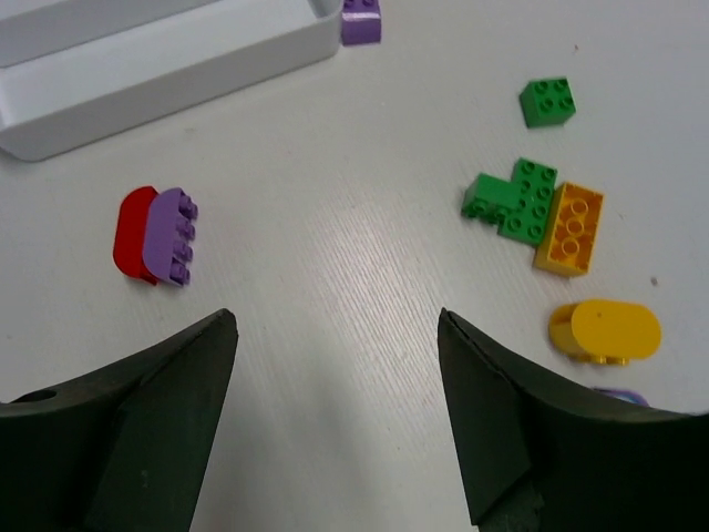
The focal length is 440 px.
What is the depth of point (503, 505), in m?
0.086
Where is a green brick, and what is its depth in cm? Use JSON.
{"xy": [547, 100], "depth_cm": 33.3}
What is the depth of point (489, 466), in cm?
9.5
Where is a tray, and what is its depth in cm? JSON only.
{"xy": [60, 110], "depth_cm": 28.4}
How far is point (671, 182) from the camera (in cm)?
34.9
